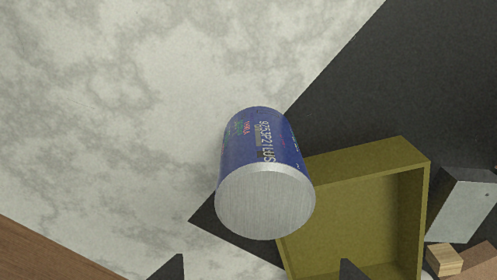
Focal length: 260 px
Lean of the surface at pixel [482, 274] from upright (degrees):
90 degrees
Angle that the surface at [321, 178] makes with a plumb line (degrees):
0 degrees
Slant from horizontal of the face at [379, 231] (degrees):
0 degrees
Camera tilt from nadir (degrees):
29 degrees
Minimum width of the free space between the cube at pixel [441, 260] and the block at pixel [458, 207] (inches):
1.3 inches
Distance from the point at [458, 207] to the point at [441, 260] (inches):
4.0 inches
